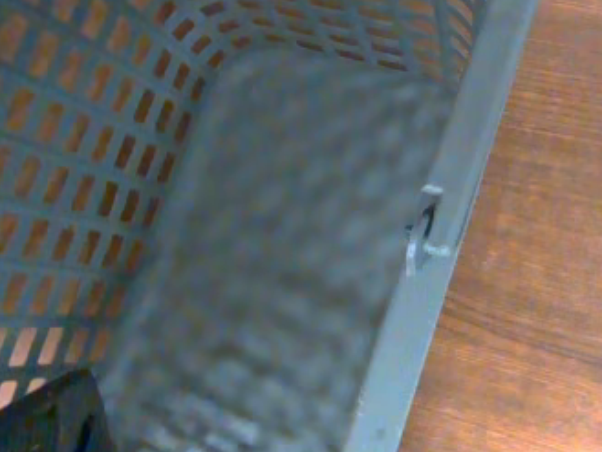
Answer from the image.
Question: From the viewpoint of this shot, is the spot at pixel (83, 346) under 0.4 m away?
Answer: no

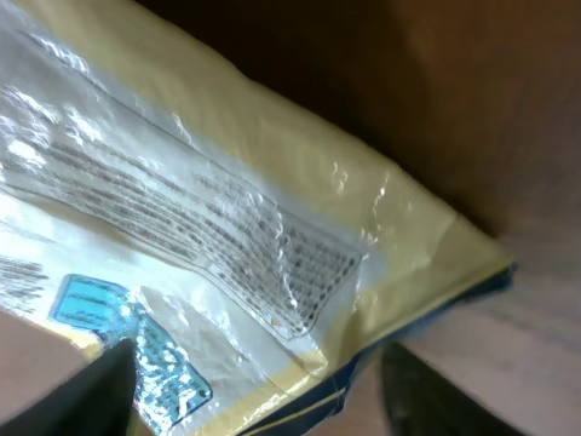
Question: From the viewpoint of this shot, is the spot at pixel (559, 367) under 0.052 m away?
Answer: no

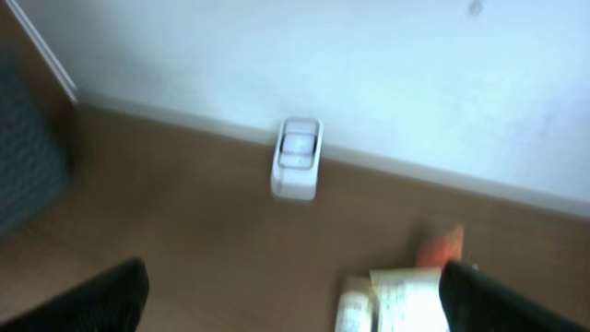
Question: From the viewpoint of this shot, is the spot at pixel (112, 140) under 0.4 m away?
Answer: no

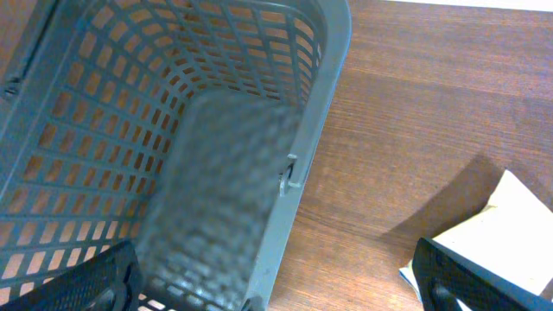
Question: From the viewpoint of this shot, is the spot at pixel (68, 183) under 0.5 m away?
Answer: yes

